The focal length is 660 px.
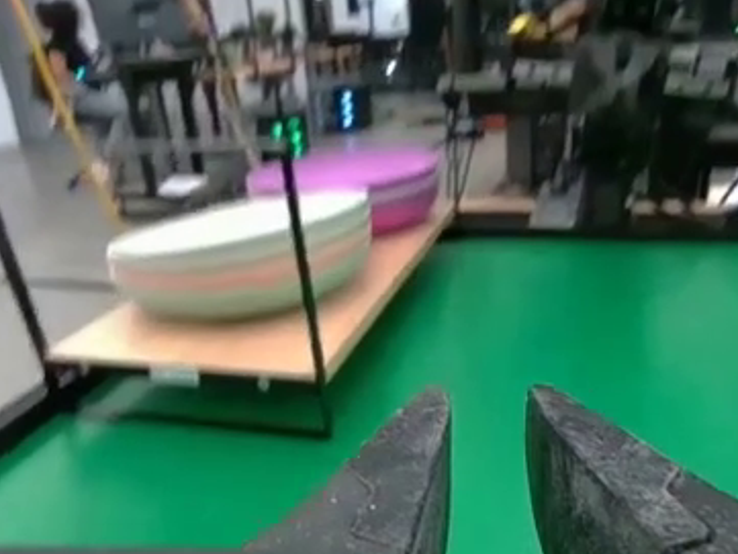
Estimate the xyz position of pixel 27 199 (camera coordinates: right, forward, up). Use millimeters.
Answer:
(-2256, 4642, 510)

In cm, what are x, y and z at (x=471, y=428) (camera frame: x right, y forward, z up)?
(6.3, 39.7, -9.3)

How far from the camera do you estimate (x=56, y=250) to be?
3561 mm

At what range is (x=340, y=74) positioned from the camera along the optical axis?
427.2 centimetres

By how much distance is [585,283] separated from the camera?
0.590 metres

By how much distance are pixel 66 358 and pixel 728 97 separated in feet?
1.747

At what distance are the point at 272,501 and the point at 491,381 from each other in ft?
0.562

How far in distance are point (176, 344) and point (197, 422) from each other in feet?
0.173

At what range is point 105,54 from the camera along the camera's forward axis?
12.022ft

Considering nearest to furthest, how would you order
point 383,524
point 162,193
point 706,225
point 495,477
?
point 383,524
point 495,477
point 706,225
point 162,193

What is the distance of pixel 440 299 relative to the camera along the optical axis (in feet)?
1.933

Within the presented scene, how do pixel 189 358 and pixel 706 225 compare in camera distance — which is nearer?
pixel 189 358

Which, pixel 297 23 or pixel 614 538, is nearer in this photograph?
pixel 614 538

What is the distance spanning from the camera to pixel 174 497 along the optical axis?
14.53 inches

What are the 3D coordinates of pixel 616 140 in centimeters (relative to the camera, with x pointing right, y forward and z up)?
(26.3, 68.8, 14.5)

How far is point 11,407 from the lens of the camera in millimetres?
447

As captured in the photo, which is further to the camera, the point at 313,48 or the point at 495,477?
the point at 313,48

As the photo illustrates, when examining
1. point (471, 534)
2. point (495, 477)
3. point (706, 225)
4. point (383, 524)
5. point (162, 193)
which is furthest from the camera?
point (162, 193)

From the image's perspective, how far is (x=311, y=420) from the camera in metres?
0.426

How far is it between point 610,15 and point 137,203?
3.596 m

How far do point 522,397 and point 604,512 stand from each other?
368 mm

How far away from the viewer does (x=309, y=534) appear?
0.201ft

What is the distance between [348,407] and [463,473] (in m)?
0.105
